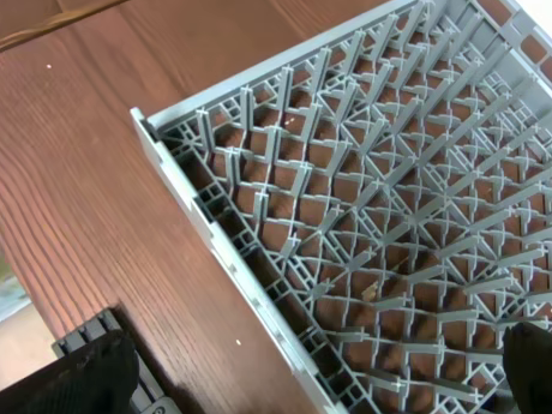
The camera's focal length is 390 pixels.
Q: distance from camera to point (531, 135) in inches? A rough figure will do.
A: ~20 inches
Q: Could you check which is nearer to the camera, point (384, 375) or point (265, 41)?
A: point (384, 375)
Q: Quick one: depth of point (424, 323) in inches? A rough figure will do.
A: ~17 inches
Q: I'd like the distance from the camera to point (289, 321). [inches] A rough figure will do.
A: ~17 inches
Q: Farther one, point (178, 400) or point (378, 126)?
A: point (378, 126)
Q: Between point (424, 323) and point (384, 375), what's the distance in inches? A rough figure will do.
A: ~3 inches
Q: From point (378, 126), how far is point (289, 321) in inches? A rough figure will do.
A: ~10 inches
